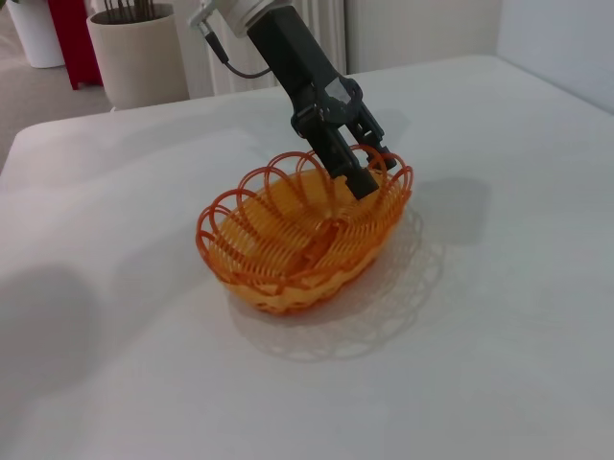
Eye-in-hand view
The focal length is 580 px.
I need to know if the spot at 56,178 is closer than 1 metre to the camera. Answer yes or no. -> yes
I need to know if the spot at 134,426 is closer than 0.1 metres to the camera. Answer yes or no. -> no
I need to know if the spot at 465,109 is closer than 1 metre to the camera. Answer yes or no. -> yes
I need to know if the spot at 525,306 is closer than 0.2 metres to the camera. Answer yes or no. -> no
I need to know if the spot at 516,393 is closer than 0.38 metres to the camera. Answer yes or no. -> yes
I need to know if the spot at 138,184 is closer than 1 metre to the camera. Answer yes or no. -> yes
